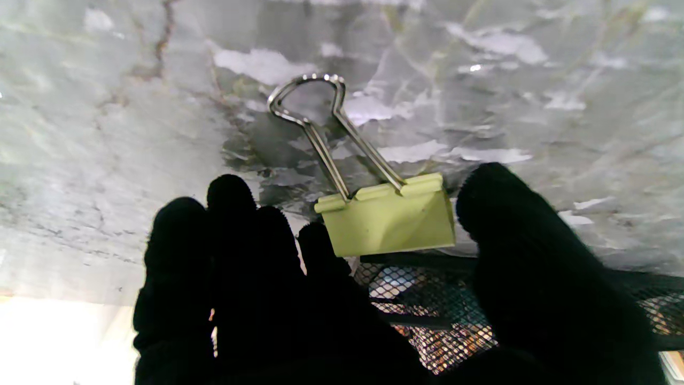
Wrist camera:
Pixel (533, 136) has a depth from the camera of 3.5 inches.
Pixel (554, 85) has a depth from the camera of 2.9 inches.
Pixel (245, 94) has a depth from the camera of 3.2 inches.
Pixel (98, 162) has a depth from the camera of 4.5 inches.
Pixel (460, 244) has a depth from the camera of 6.4 inches.
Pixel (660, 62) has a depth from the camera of 2.6 inches.
